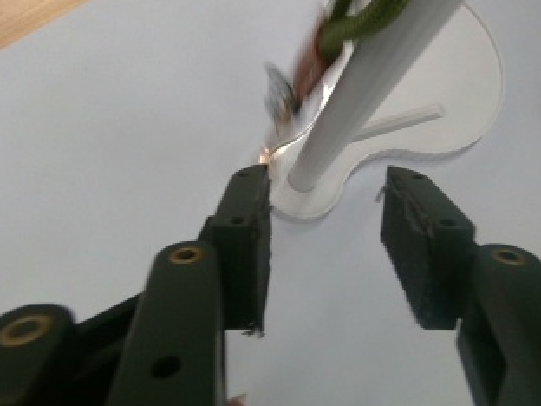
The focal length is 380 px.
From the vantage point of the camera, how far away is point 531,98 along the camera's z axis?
316mm

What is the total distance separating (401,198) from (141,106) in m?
0.221

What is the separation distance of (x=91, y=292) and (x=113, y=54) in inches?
6.37

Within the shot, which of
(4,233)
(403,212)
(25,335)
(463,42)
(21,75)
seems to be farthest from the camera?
(463,42)

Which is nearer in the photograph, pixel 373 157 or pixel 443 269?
pixel 443 269

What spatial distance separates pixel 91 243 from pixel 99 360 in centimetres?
19.4

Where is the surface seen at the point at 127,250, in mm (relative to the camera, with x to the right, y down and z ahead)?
(-89, 30, 245)

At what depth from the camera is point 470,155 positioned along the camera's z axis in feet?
0.965

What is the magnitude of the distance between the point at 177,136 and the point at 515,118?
281 millimetres

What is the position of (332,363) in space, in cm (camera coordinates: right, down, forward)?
(4.1, 10.6, 24.4)

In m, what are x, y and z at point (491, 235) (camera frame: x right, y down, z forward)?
(0.174, 0.025, 0.281)

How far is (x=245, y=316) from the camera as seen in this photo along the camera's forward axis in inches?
3.30

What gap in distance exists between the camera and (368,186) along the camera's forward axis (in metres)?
0.276

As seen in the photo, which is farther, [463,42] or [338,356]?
[463,42]

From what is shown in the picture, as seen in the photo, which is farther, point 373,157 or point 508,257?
point 373,157

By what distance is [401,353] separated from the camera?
25.2cm

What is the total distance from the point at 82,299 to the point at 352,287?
0.171 m

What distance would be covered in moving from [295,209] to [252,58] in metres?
0.122

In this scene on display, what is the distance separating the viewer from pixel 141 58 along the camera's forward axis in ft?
0.902

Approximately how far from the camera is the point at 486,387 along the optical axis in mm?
62

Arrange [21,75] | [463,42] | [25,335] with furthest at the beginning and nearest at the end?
[463,42]
[21,75]
[25,335]

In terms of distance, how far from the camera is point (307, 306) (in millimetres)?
251

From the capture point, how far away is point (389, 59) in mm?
117
